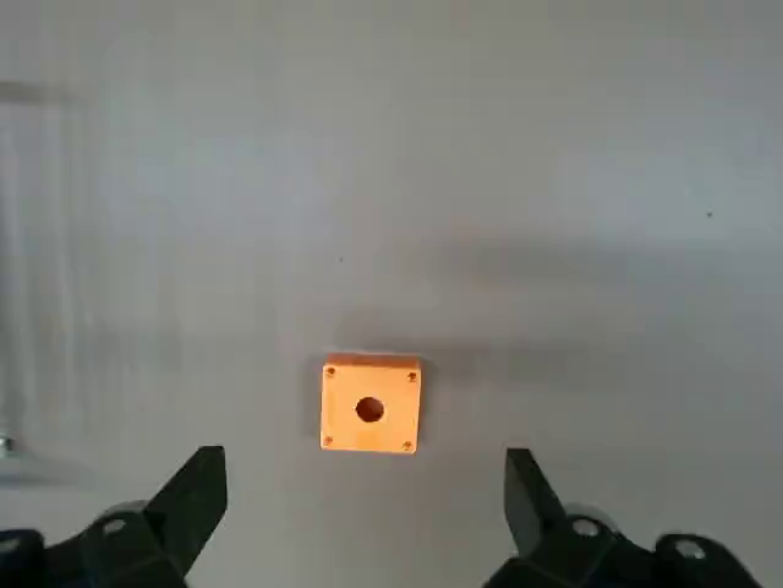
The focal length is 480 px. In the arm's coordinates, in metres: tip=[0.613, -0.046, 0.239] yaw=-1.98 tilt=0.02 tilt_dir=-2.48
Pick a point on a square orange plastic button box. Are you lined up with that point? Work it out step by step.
Square orange plastic button box: at (371, 392)
Going straight down, the gripper lands at: (383, 322)
Offset right in the picture ~ -0.009 m
Offset up in the picture ~ -0.050 m
Picture right, in the arm's axes = (cos(yaw), sin(yaw)) = (cos(-1.98), sin(-1.98)) = (-0.398, -0.917)
Picture up, in the arm's axes = (-sin(yaw), cos(yaw)) = (0.917, -0.398)
Move = offset right * picture right + offset up * picture up = -0.009 * (-0.398, -0.917) + (-0.050) * (0.917, -0.398) = (-0.042, 0.028) m
Goal = tip + move = (0.613, -0.046) + (-0.042, 0.028) = (0.571, -0.018) m
Distance to move = sqrt((-0.042)**2 + 0.028**2) = 0.050 m
Lined up (within 0.02 m)? 0.050 >= 0.02, so no
